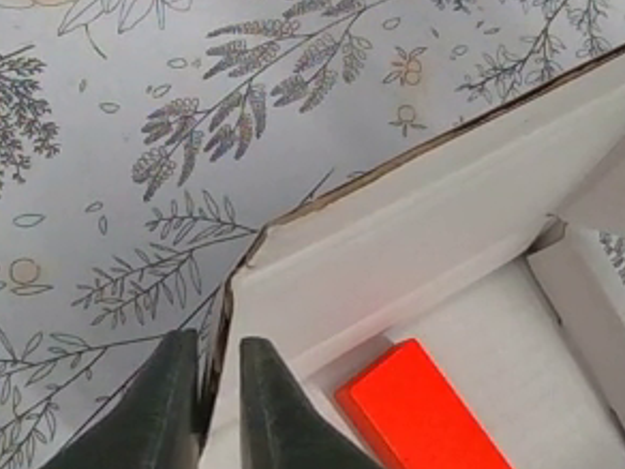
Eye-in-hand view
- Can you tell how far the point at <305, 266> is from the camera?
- 160 mm.
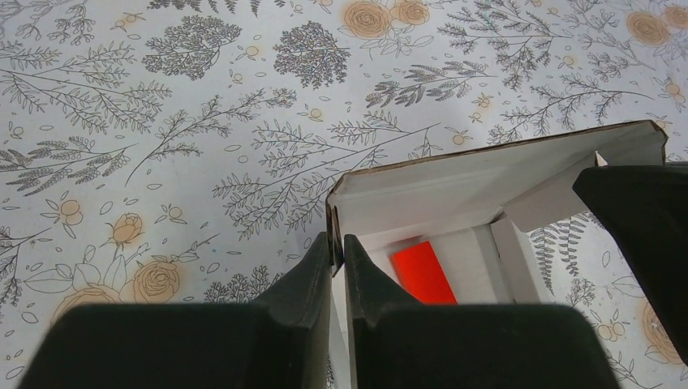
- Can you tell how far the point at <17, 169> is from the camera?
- 220 mm.
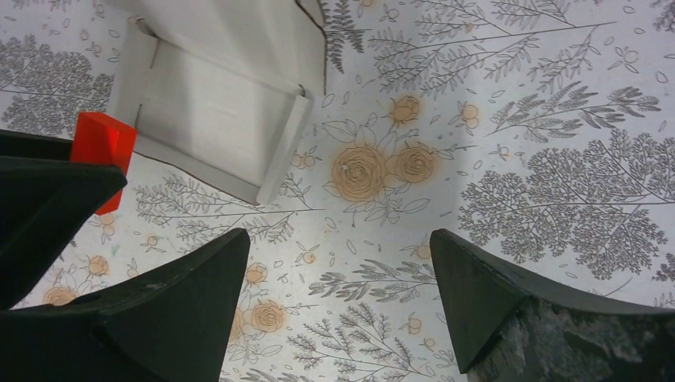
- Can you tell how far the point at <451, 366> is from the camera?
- 277 mm.
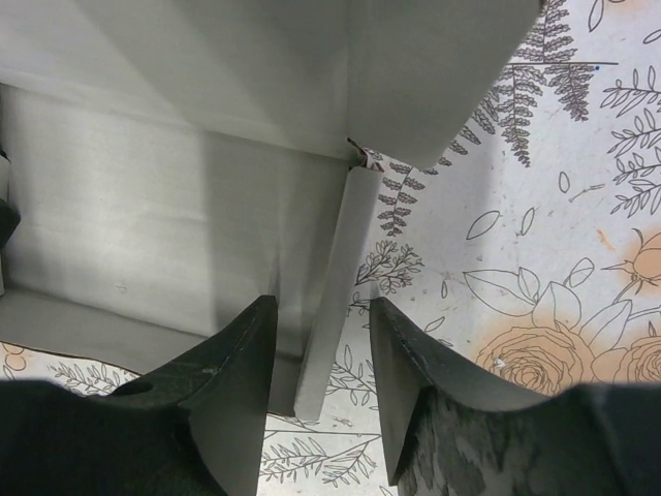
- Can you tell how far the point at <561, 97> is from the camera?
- 128 mm.
